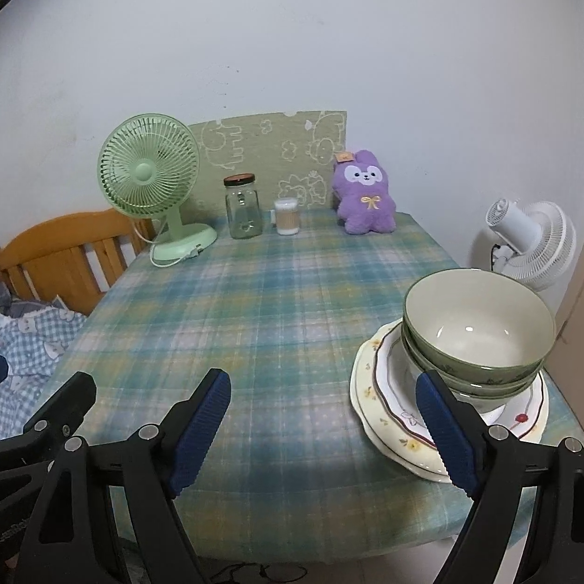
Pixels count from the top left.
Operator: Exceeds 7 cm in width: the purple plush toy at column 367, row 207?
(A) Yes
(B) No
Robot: A
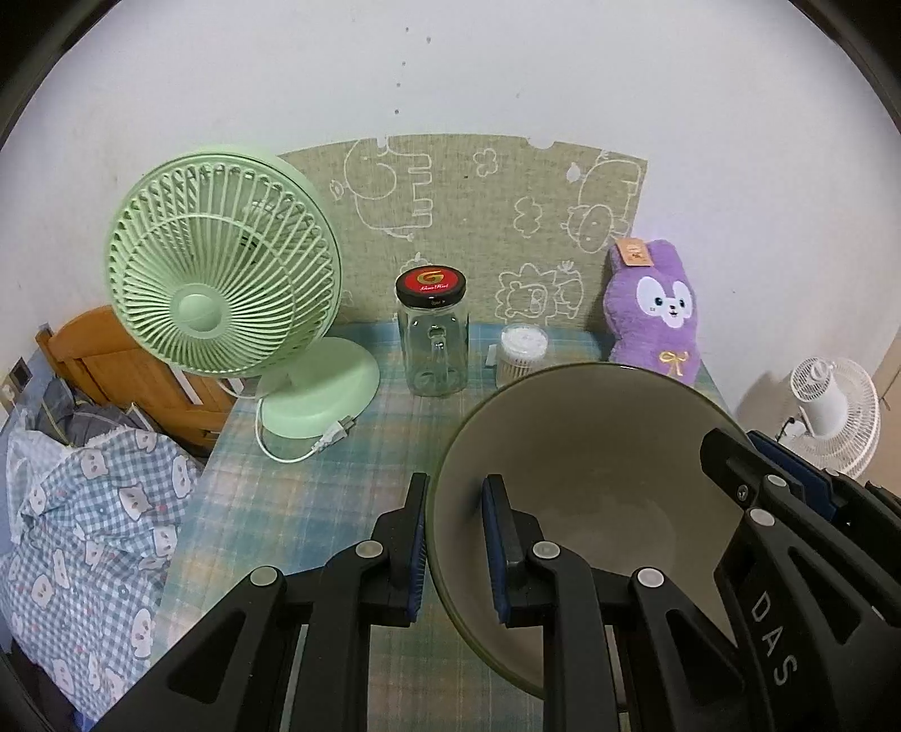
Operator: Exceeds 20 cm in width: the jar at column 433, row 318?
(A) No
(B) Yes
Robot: A
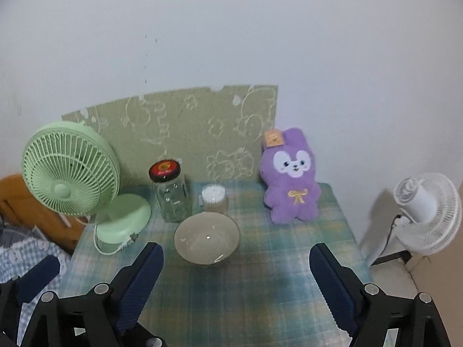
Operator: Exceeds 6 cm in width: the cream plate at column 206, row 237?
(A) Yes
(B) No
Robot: A
